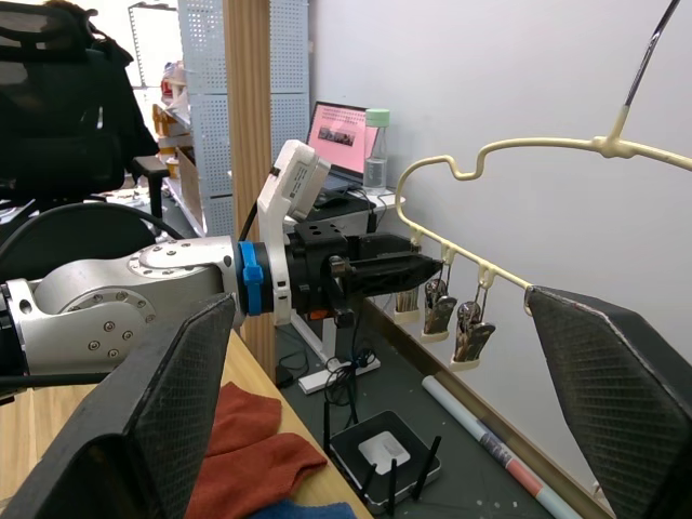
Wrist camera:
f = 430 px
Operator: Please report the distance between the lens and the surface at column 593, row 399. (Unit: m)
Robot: 0.079 m
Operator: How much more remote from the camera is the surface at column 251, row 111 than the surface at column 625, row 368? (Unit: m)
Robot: 0.426 m
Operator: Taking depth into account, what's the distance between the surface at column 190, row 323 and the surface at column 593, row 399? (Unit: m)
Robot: 0.078 m
